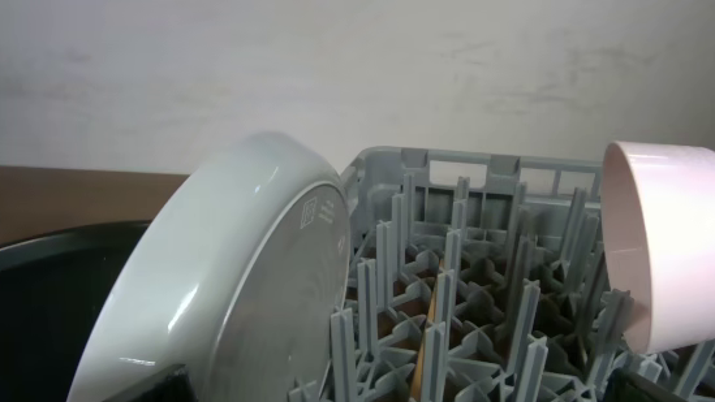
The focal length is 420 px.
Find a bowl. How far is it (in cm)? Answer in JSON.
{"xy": [683, 242], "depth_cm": 18.8}
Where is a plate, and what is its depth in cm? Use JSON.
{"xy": [228, 286], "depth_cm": 10.4}
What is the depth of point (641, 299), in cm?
21.1
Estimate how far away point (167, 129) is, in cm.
63.1
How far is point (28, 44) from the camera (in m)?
0.589
